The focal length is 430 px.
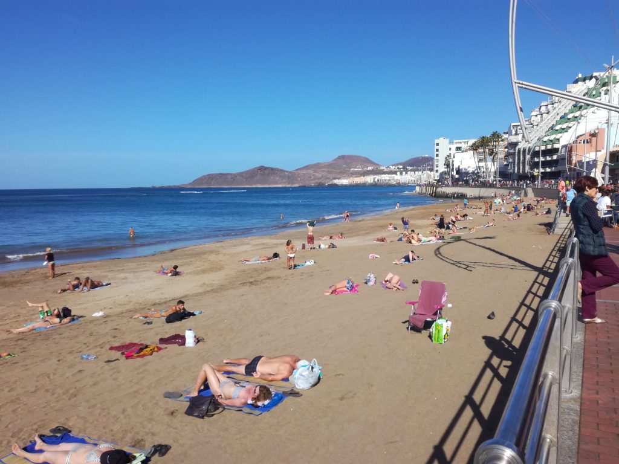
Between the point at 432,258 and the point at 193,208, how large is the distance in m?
65.2

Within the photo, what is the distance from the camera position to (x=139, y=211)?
67.2 meters

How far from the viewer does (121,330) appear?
9781mm

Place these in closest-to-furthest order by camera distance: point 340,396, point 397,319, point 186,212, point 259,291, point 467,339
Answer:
point 340,396 < point 467,339 < point 397,319 < point 259,291 < point 186,212

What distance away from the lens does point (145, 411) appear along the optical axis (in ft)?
19.2

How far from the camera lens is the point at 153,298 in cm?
1342

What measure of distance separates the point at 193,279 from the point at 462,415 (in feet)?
41.9

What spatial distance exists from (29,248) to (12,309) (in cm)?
1782

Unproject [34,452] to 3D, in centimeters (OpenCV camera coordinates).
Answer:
(-324, 260, 506)

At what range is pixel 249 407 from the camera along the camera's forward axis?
5.64 meters

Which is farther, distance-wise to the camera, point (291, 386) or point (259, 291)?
point (259, 291)

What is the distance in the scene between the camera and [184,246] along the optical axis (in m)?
27.6

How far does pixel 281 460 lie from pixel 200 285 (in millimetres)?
11084

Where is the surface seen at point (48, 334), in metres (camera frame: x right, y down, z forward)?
(-6.16, 2.42, 10.14)

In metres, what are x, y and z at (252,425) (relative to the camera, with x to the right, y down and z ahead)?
(-0.69, 2.37, 5.26)

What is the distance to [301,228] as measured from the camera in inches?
1496

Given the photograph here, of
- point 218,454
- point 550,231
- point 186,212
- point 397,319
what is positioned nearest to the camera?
point 218,454

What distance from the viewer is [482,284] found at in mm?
10227

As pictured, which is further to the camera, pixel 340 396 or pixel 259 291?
pixel 259 291

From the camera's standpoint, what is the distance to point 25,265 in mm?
21781

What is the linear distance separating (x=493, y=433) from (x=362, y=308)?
4.94 metres

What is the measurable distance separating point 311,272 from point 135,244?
18.2m
